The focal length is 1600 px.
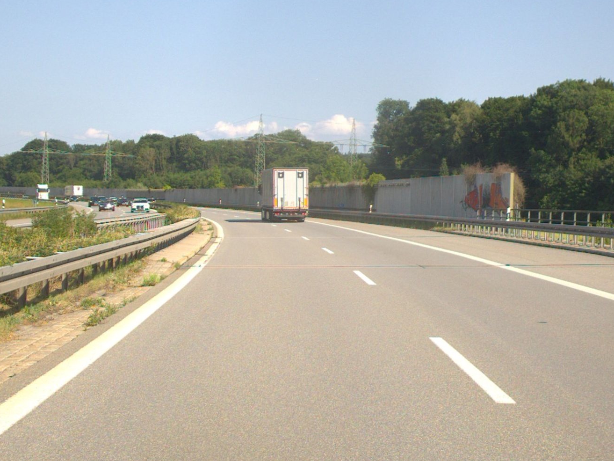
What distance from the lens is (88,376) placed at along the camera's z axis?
46.1 ft

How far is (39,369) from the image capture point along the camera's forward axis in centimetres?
1462

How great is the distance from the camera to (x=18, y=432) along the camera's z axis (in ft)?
34.9

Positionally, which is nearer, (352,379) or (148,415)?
(148,415)

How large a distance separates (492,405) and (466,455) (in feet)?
8.01

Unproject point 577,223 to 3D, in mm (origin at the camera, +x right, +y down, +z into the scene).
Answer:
(8974, -238, 53110)

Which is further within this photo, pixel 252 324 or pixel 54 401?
pixel 252 324

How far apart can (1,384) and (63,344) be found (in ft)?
11.7

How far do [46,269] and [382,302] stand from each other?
635 centimetres

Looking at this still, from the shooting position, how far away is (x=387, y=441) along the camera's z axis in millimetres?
10324

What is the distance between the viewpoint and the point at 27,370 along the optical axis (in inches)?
575

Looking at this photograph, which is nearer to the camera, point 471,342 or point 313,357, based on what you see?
point 313,357

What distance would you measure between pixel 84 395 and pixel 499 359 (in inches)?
181

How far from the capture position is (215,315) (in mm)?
21564

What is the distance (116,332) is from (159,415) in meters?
7.24

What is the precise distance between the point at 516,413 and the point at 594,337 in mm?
6776

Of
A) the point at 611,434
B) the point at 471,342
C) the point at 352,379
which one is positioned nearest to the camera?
the point at 611,434

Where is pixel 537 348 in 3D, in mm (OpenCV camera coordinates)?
(2427, 1232, 16892)

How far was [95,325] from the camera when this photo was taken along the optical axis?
19.7 metres

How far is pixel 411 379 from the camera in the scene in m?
13.8

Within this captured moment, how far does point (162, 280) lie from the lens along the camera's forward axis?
30.0m

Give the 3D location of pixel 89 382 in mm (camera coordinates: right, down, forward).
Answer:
(-1842, 1278, 13597)

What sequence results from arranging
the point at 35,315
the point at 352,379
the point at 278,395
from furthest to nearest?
the point at 35,315, the point at 352,379, the point at 278,395
